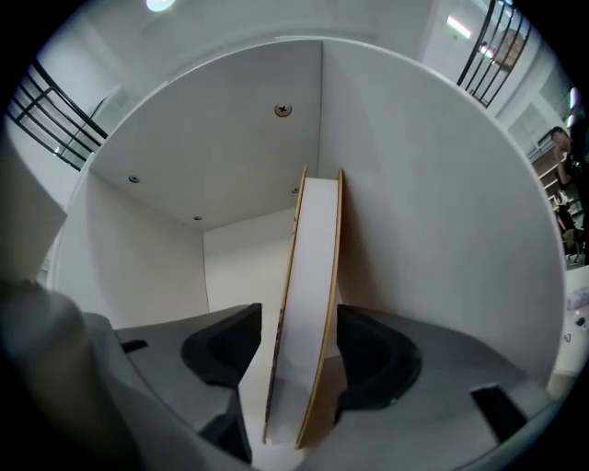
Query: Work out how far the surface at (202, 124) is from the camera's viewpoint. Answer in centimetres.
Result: The surface at (202, 124) sits about 8.9 cm away.
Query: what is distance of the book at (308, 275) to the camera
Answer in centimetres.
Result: About 9.2 cm from the camera.
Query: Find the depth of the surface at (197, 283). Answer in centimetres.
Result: Close to 22.9 cm.
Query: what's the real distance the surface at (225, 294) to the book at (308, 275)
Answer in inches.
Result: It comes to 8.6 in.
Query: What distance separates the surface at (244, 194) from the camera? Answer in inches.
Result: Depth: 7.9 in.
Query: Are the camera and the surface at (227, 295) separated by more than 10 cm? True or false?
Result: True.
